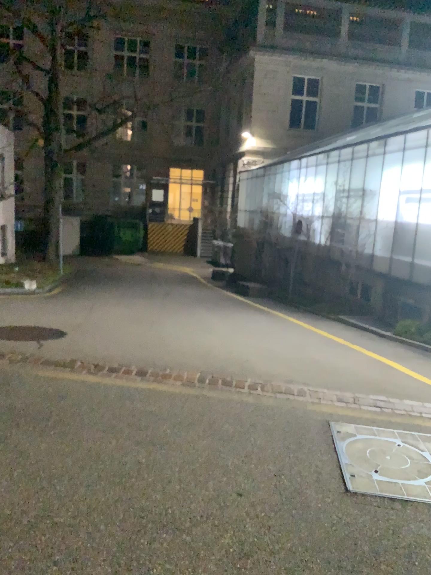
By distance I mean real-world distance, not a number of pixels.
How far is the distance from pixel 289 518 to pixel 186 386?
211 centimetres

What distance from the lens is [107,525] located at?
257 centimetres

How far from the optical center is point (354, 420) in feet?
14.0

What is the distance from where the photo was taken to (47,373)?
470cm

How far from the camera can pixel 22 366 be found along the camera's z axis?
4.83 meters

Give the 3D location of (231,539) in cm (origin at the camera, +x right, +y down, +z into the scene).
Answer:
(9, 138, 257)

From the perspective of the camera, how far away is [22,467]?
3.03 meters

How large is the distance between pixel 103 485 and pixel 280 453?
1.31 m

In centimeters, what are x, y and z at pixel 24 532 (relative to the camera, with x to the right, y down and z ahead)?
(-97, 129, 247)

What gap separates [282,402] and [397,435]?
1045mm

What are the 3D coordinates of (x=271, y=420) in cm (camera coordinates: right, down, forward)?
(49, 119, 412)

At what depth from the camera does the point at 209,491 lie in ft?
9.73

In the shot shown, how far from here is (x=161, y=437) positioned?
11.8ft

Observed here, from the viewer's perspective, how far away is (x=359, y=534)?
2686 mm

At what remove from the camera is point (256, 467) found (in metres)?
3.31
